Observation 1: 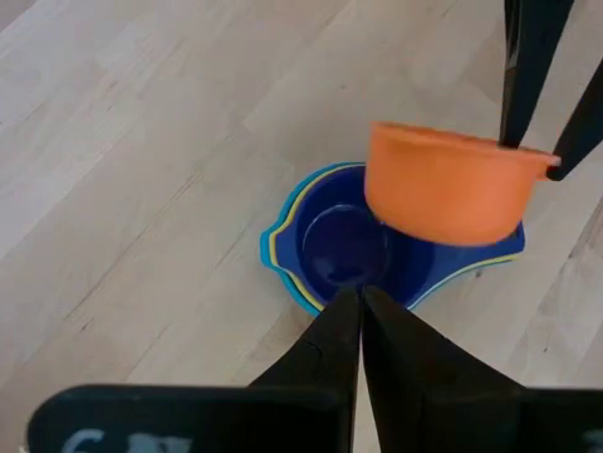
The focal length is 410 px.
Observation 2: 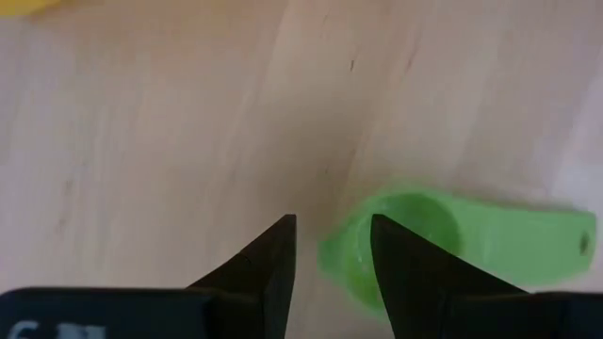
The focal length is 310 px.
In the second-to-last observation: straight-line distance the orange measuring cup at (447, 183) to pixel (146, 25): 22.2 cm
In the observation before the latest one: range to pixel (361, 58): 28.2 cm
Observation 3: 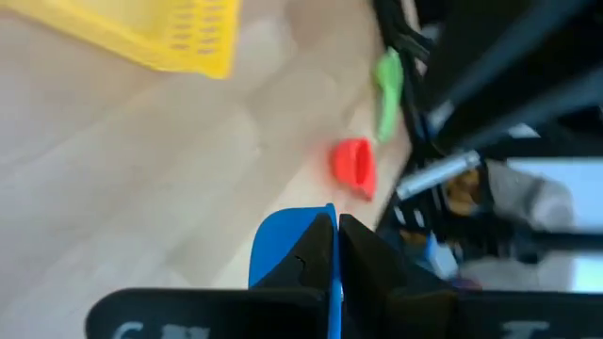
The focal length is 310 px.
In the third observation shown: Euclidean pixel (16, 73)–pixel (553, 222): 152.8 cm
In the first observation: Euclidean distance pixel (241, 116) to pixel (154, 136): 5.5 cm
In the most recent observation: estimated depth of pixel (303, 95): 32.8 cm
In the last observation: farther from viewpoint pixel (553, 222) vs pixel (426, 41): pixel (553, 222)
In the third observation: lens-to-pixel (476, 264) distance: 113.8 cm
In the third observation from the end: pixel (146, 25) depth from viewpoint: 26.2 cm
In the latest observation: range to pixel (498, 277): 109.9 cm
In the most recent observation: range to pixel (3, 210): 14.7 cm
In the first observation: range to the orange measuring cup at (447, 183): 14.2 cm
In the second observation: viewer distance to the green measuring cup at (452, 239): 14.6 cm
